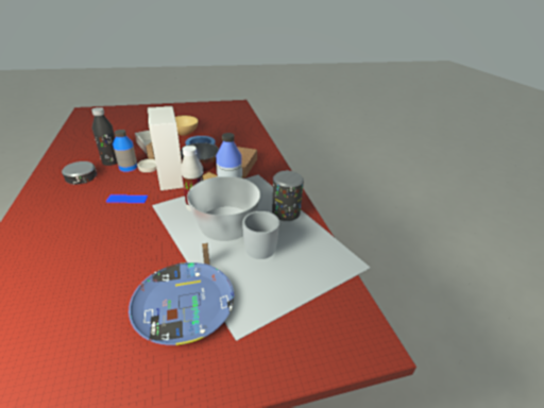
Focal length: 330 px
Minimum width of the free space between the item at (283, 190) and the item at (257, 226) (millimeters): 49
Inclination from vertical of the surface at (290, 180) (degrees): 88
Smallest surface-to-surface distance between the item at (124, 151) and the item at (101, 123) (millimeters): 20
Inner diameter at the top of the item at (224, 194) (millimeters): 164
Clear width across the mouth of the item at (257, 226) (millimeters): 71
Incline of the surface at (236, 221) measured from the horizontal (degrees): 78
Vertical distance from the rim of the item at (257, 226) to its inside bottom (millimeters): 75
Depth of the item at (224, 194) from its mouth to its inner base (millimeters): 80
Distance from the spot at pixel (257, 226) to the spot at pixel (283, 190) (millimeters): 106
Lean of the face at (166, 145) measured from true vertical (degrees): 0
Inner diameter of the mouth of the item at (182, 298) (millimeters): 182
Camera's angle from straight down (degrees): 55
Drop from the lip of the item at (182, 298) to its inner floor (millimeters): 10
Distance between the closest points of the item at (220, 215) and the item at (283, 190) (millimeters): 39
